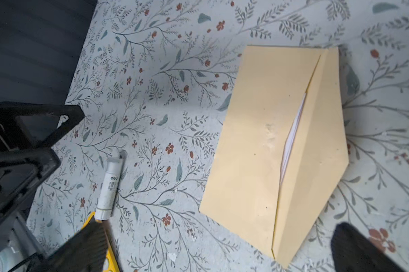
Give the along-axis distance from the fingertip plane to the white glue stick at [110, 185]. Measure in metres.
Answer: 0.240 metres or so.
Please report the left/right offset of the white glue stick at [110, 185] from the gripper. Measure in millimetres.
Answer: Best guess: 184 millimetres to the left.
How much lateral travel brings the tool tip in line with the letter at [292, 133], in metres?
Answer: I'd say 0.084 metres to the right.
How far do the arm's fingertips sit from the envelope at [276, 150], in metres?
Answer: 0.183 metres.
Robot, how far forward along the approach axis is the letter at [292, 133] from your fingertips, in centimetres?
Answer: Estimated 15.5 centimetres.
